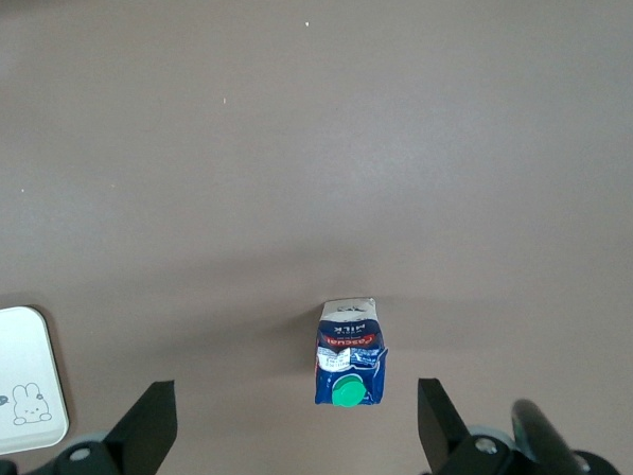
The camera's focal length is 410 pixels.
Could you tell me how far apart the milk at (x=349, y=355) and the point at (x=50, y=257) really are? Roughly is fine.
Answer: 19 in.
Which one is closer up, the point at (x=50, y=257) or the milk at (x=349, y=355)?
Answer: The milk at (x=349, y=355).
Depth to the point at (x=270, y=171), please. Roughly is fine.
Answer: 23 in.
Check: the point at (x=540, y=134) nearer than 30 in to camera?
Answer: Yes.
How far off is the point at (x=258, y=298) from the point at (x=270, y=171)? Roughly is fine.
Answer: 7 in.
